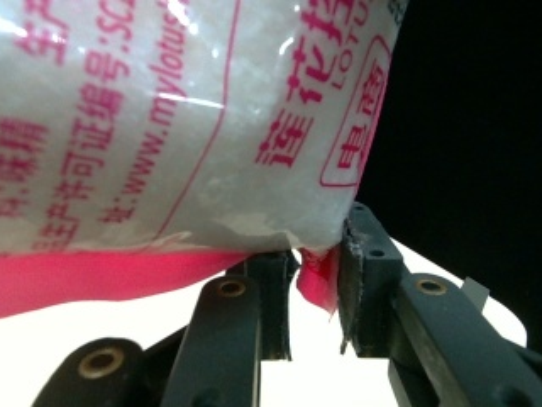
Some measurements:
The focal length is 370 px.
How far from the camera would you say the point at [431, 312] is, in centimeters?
6.4 cm.
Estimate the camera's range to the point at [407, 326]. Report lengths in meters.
0.068 m.
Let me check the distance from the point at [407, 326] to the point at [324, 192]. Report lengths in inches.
1.2 in.
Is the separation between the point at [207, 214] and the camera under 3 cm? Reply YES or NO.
NO.
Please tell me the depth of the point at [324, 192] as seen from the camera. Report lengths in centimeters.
7.3 cm.
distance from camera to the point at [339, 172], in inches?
2.8 in.
